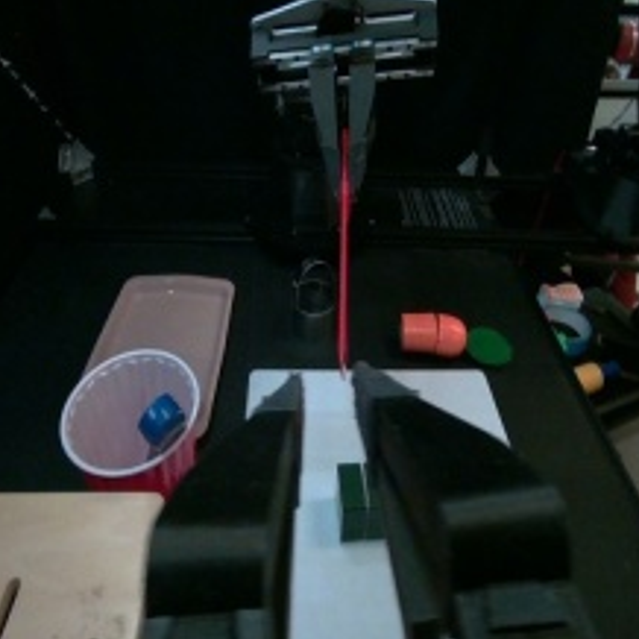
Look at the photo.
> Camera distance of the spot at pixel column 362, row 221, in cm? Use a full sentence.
The distance between the lens and the spot at pixel column 362, row 221 is 75.7 cm.
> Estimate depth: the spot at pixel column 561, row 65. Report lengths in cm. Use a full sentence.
Along the camera's viewing axis, the spot at pixel column 561, row 65 is 82.6 cm out.
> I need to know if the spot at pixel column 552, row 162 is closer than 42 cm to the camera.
No
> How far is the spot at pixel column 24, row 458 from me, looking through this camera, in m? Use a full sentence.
Looking through the camera, the spot at pixel column 24, row 458 is about 0.445 m away.
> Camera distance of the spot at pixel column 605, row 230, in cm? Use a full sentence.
The distance between the lens and the spot at pixel column 605, row 230 is 72.1 cm.
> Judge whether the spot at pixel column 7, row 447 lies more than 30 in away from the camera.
No
